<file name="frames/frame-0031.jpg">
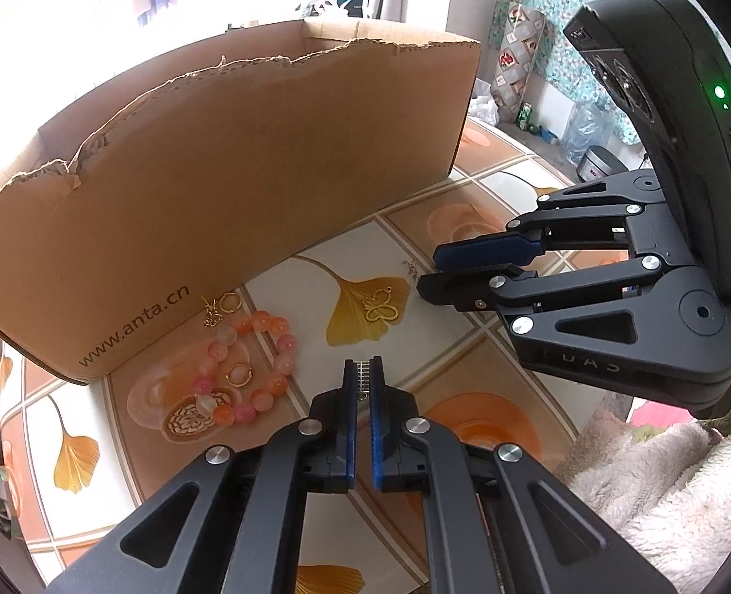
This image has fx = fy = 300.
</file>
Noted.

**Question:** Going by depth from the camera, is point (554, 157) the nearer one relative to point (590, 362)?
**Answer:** no

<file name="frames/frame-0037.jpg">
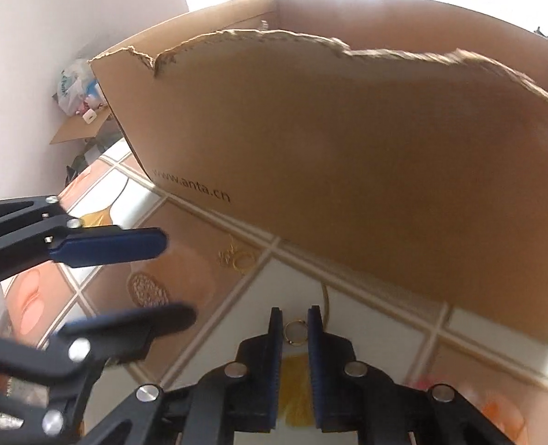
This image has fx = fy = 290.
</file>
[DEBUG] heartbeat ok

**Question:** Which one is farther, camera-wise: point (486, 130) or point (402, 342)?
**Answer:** point (402, 342)

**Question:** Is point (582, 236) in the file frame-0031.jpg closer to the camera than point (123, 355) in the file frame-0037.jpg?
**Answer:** no

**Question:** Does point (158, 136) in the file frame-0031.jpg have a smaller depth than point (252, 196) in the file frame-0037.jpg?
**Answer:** yes

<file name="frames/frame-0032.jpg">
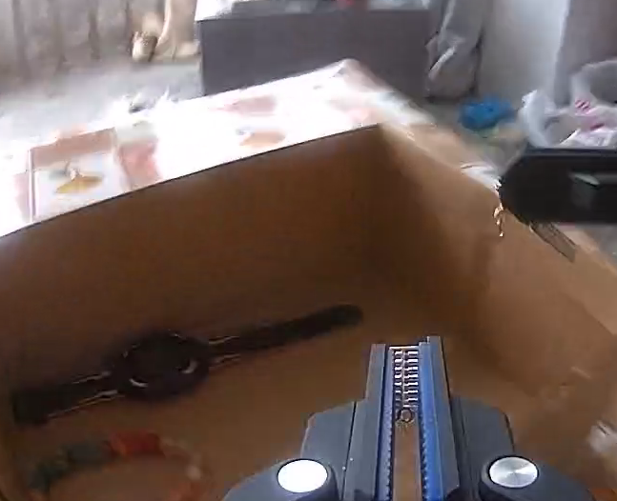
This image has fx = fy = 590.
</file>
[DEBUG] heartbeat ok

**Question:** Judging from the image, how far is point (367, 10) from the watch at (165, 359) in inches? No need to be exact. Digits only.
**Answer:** 44

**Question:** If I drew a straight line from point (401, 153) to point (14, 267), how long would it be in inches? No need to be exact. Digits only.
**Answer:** 10

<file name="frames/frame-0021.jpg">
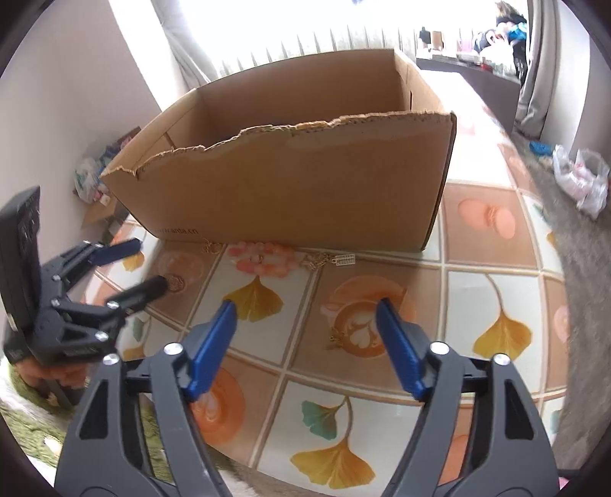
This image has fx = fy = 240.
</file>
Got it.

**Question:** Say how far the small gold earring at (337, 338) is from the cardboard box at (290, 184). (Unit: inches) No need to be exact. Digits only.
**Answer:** 4

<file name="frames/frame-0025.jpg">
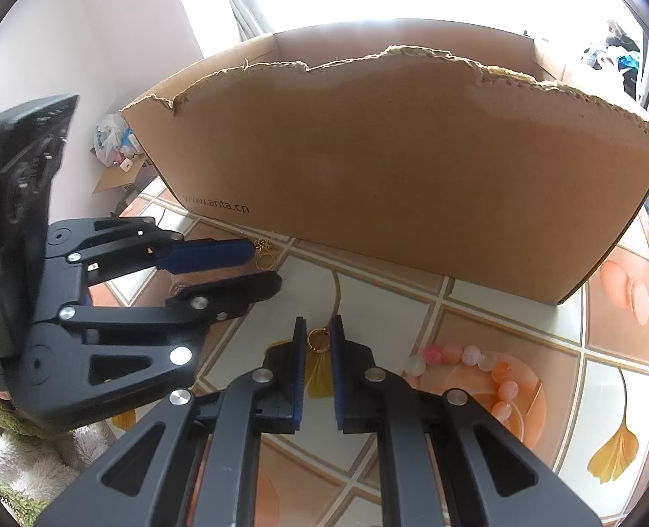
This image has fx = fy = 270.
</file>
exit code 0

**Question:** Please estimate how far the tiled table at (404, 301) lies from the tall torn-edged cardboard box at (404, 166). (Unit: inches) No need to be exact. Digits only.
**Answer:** 3

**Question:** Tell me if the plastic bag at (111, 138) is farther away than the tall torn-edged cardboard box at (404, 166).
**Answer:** yes

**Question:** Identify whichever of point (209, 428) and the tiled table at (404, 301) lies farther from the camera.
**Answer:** tiled table at (404, 301)

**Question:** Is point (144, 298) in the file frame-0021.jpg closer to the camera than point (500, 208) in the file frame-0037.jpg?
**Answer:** no

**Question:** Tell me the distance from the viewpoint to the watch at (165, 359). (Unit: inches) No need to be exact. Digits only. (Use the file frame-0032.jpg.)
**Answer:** 14

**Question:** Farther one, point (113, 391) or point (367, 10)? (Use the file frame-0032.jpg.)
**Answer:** point (367, 10)

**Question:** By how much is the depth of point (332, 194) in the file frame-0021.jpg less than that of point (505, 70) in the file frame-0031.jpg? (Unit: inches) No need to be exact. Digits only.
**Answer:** 41

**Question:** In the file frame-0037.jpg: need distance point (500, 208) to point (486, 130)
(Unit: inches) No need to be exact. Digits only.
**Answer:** 1

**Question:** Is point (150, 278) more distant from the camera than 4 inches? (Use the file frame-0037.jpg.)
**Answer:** yes

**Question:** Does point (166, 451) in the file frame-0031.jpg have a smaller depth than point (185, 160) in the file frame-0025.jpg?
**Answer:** yes

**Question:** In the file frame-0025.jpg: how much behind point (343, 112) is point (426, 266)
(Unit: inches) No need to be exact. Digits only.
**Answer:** 2

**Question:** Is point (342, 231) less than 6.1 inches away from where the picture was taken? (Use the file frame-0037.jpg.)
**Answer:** yes

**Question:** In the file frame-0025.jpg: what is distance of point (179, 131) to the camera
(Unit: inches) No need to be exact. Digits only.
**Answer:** 5

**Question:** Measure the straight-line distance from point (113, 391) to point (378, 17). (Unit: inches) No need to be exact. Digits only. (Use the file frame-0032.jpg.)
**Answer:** 45

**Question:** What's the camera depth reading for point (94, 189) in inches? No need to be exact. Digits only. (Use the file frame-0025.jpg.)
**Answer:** 31

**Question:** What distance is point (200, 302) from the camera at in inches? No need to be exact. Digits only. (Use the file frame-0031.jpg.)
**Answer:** 5

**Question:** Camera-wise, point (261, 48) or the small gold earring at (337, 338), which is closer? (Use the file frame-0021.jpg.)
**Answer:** small gold earring at (337, 338)

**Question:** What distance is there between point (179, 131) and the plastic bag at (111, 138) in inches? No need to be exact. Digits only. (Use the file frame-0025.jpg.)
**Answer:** 43

